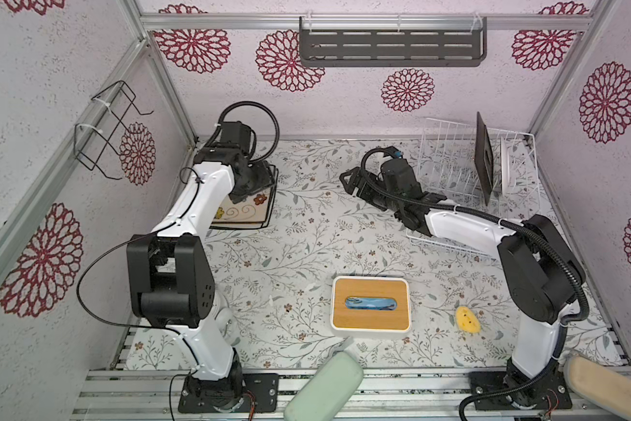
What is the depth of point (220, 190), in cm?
59.6
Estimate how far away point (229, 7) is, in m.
0.92
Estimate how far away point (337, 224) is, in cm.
102.5
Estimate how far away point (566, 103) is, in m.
1.11
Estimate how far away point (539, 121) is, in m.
1.21
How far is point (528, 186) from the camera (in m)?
1.12
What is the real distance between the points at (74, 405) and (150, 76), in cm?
81.3
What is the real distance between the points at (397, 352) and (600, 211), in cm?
66.5
